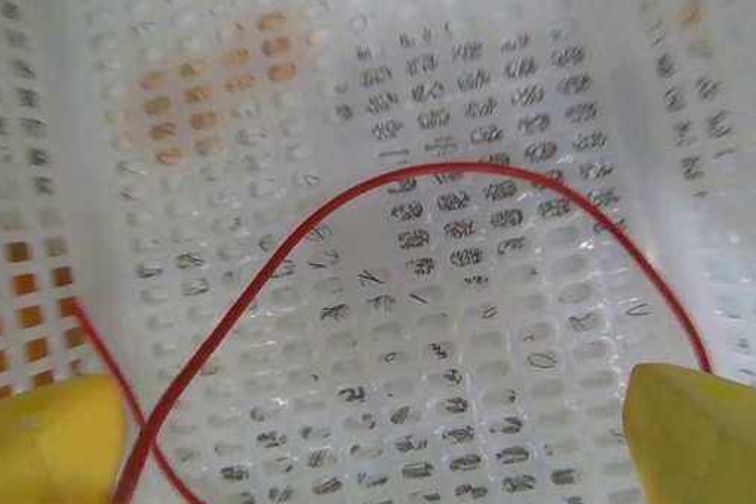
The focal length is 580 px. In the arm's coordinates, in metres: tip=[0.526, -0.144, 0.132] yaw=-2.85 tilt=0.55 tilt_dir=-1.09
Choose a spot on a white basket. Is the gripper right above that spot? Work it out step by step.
White basket: pixel (157, 42)
Spot straight below the gripper: (407, 315)
Error right in the image ≈ -0.086 m
Error up in the image ≈ 0.098 m
Image right, in the arm's axes = (cos(yaw), sin(yaw)) = (cos(-2.85), sin(-2.85)) = (-0.958, -0.287)
Image up, in the arm's axes = (-sin(yaw), cos(yaw)) = (0.287, -0.958)
Move = error right × image right + error up × image up = -0.086 × (-0.958, -0.287) + 0.098 × (0.287, -0.958) = (0.111, -0.069) m
Goal = tip + move = (0.526, -0.144) + (0.111, -0.069) = (0.637, -0.213) m
Distance to move = √(0.111² + (-0.069)²) = 0.131 m
Lined up (within 0.02 m)? 0.131 ≥ 0.02, so no
